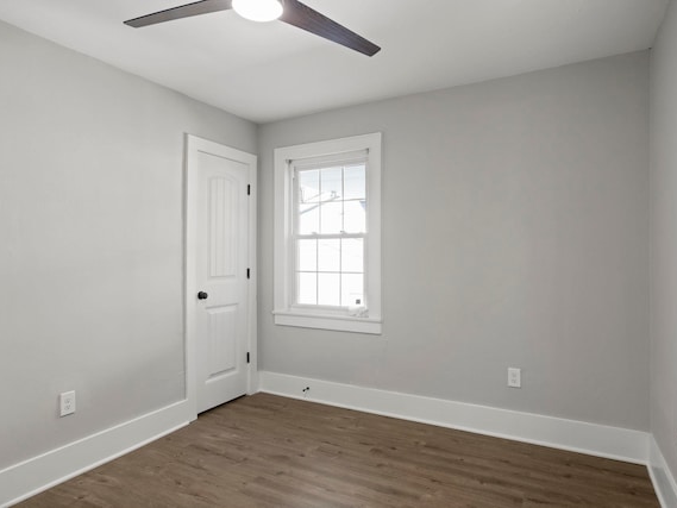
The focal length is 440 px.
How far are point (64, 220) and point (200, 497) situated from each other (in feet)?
5.81

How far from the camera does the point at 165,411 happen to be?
324cm

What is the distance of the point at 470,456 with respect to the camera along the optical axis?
9.35 ft

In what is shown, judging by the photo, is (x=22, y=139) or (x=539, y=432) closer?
(x=22, y=139)

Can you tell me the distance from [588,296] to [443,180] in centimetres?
128

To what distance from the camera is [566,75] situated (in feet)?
9.82

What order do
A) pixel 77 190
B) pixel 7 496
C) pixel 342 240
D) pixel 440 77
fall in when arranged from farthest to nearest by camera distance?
1. pixel 342 240
2. pixel 440 77
3. pixel 77 190
4. pixel 7 496

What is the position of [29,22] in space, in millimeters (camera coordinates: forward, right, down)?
(2365, -1669, -1252)

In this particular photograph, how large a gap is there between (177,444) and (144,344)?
2.38ft

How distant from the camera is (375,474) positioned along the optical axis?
8.59 feet

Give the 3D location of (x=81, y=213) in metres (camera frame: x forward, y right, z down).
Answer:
(2.72, -1.59, -0.25)

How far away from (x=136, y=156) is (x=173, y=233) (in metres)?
0.62

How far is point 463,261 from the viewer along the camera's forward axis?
10.9 feet

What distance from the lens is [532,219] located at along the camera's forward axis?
3.08m

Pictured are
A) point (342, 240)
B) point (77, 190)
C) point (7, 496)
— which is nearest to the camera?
point (7, 496)

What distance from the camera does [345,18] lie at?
239 cm

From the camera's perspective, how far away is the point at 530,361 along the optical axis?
10.1 ft

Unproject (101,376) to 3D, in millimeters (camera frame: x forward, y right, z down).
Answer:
(2825, -1522, 787)

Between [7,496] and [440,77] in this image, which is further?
[440,77]

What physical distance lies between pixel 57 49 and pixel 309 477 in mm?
2930

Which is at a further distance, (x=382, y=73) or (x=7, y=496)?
(x=382, y=73)

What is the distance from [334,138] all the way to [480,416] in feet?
8.25

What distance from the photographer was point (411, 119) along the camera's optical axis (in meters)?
3.53
